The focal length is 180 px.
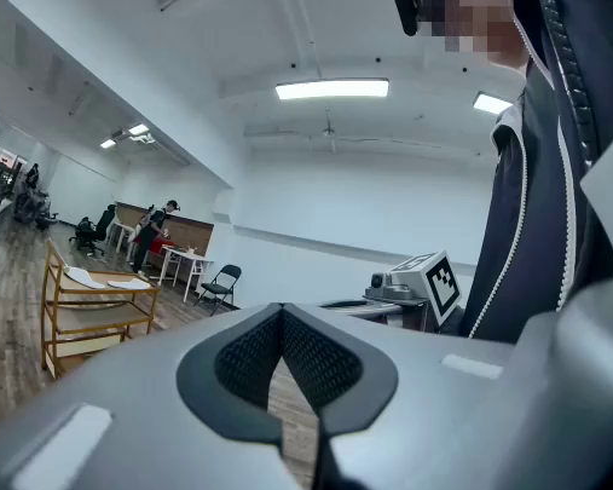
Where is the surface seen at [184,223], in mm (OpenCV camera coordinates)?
(-2760, -431, 3550)

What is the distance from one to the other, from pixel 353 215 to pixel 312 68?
2158mm

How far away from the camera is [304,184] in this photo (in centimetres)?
298.5

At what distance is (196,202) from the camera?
11.442ft

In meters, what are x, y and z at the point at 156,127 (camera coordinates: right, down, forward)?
(-1.715, -1.321, 1.394)

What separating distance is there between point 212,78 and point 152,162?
4.02 meters

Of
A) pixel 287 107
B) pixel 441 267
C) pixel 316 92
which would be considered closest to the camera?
pixel 441 267

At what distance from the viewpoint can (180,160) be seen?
3.50 m

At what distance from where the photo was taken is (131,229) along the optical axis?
338.3 centimetres

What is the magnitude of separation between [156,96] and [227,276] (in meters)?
2.91

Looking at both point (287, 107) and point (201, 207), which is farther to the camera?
point (201, 207)

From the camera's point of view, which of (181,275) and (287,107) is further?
(181,275)

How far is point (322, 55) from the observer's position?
147.1cm

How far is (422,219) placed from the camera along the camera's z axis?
8.484 ft

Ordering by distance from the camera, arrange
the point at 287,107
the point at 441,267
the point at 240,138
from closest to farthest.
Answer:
1. the point at 441,267
2. the point at 287,107
3. the point at 240,138

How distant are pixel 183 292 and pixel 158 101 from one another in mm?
3130

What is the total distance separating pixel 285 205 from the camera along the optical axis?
300.1cm

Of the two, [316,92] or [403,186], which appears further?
[403,186]

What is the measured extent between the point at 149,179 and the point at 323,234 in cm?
525.4

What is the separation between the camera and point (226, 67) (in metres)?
1.68

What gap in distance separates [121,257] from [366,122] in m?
5.92

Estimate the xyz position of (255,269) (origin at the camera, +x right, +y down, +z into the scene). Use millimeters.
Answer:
(-850, 425, 3019)

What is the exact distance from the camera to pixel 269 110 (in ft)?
7.92
